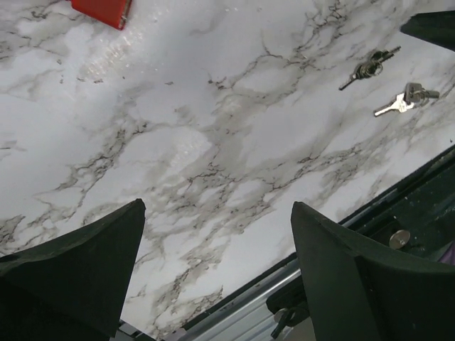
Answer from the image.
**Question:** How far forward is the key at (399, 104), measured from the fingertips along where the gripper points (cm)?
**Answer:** 14.9 cm

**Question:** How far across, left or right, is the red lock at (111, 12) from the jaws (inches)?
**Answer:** Left: 2.8 in

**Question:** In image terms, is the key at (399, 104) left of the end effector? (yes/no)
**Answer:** No

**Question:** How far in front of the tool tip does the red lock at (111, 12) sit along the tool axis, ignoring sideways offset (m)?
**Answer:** 0.115 m

